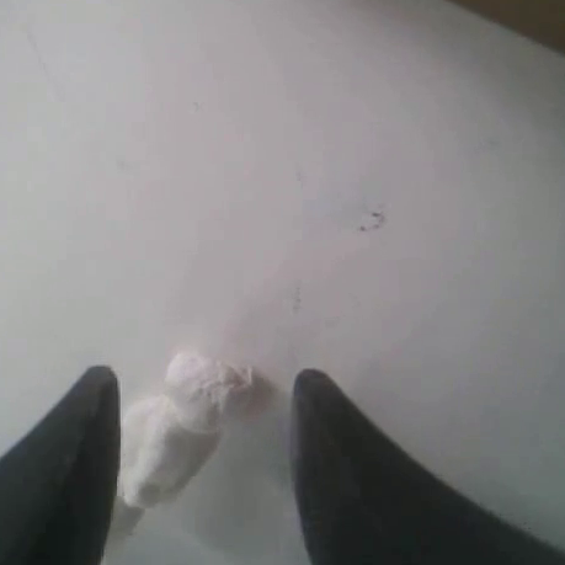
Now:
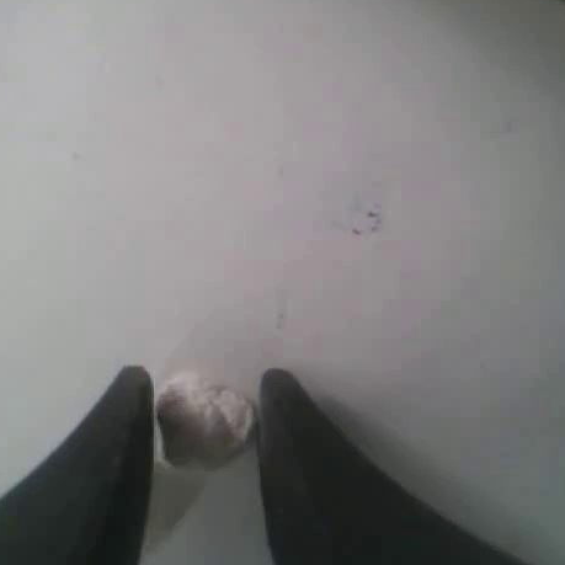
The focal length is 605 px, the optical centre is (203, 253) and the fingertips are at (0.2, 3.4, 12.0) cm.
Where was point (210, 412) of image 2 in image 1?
[222, 385]
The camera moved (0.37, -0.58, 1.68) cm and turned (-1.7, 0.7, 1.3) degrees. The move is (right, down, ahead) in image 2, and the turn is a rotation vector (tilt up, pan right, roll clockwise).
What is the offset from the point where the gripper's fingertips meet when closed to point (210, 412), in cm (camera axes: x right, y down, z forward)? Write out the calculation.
Same point in image 1: (222, 385)
Lens distortion: small
Without the rotation = (222, 385) rotated by (1.7, -0.7, -1.3) degrees = (217, 366)
Shift in y = 366 - 412 = -46 px
Pixels from centre = 366 - 253 = 113 px
Depth = (focal length * move down - pixels from centre * move ahead) / shift = (605 * (-0.58) - 113 * 1.68) / (-46) = (-350.9 - 189.84) / (-46) = -540.74 / (-46) = 11.8 cm
Right of the camera = (x - centre x) * depth / focal length = (210 - 203) * 11.8 / 605 = 0.1 cm
Down from the camera = (y - centre y) * depth / focal length = (412 - 253) * 11.8 / 605 = 3.1 cm
From the fingertips = (right, down, depth) - fingertips = (0.1, 3.1, 11.8) - (0.2, 3.4, 12.0) = (-0.1, -0.3, -0.2) cm
Between the fingers? yes
